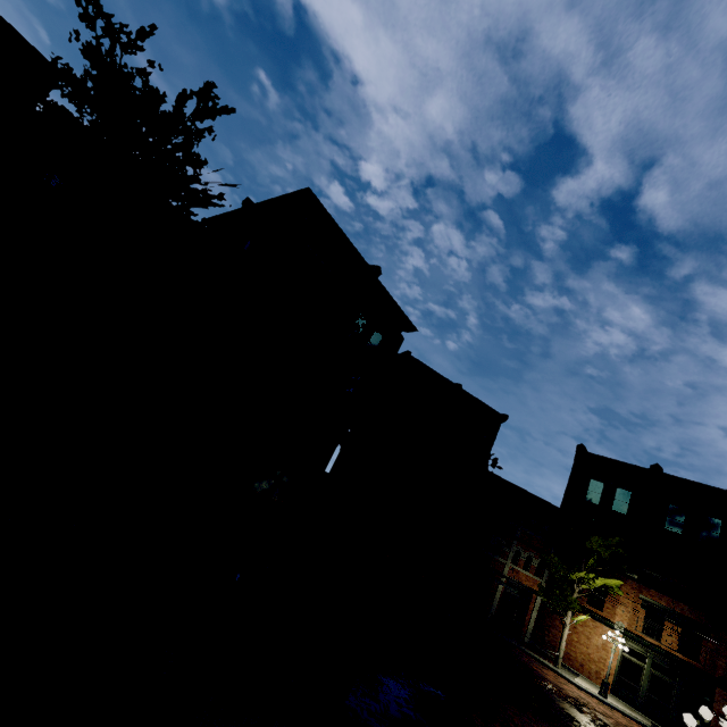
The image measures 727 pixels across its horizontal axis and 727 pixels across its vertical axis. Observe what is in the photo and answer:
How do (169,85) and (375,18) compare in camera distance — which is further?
(375,18)

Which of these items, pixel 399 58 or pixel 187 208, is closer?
pixel 187 208

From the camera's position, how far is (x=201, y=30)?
6675cm

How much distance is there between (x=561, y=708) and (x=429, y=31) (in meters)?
107

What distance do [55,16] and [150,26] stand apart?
83133 millimetres

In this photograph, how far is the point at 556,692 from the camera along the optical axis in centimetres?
1806

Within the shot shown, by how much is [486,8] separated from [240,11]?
2029 inches

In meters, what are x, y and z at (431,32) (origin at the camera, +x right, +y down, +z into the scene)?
(14.62, -71.62, 78.62)

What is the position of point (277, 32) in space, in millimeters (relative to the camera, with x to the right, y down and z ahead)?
(-16825, -64961, 71312)

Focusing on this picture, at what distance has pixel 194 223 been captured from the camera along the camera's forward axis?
903 cm

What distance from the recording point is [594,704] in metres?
19.4

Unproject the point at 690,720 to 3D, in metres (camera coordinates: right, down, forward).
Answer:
(7.94, 8.68, 8.84)

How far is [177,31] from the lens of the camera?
65.3 meters

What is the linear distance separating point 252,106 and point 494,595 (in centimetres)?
9123

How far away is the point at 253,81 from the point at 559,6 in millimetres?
67834

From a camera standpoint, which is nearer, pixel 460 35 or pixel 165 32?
pixel 165 32

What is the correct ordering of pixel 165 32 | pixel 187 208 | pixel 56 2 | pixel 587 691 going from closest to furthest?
pixel 187 208 < pixel 587 691 < pixel 56 2 < pixel 165 32

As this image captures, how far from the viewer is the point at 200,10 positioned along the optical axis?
215 feet

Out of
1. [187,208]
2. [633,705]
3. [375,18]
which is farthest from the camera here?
[375,18]

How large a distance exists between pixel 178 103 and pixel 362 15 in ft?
310

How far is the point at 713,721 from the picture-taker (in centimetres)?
2039

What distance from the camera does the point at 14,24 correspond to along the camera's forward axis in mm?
54812

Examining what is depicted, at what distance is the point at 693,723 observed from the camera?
880cm
